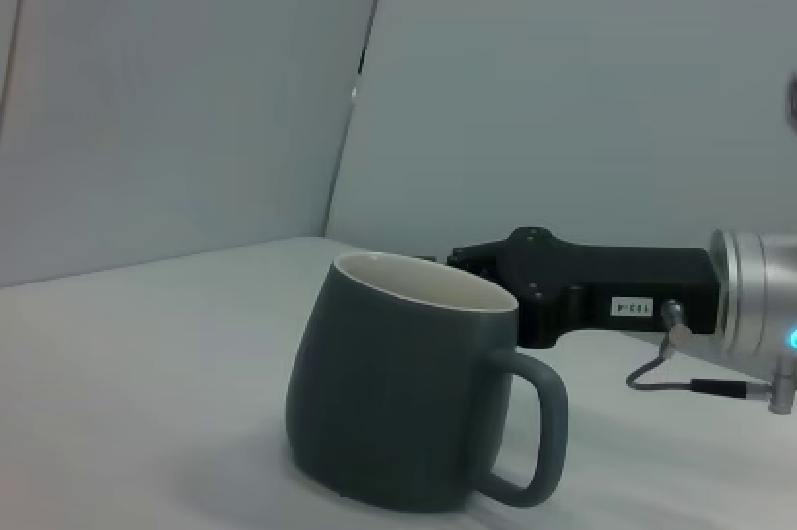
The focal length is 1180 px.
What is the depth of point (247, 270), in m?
0.810
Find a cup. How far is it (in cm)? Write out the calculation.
Position in the image: (399, 381)
Endpoints: (295, 362), (565, 416)
Size in the image = sqrt((565 - 295)^2 + (416 - 362)^2) = 275 px
Physical size: about 11.6 cm
Depth = focal length * physical size / size in the image = 1180 * 11.6 / 275 = 49.8 cm
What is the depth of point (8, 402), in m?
0.500
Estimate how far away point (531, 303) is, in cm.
54.9
